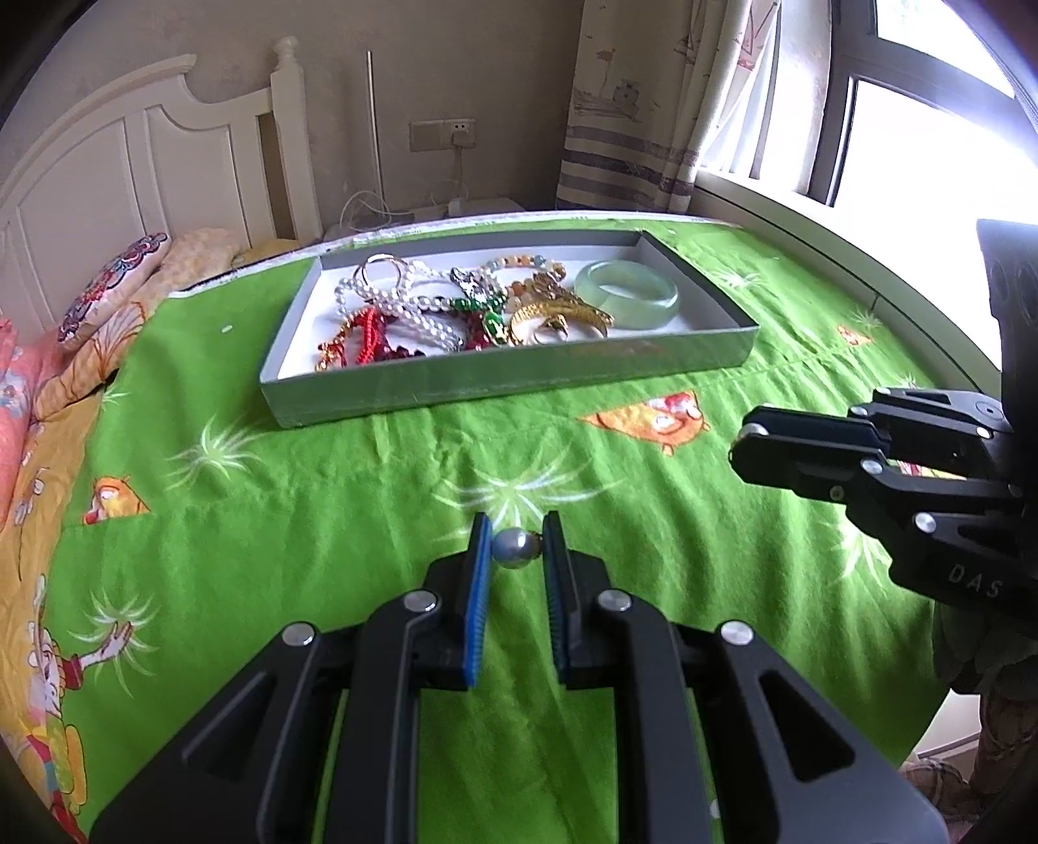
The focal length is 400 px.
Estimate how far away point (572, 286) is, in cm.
29.3
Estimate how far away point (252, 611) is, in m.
0.120
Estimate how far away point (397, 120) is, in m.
0.752
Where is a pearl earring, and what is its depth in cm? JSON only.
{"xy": [518, 547], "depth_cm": 11.6}
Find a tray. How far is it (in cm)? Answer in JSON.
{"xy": [403, 397], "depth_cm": 19.0}
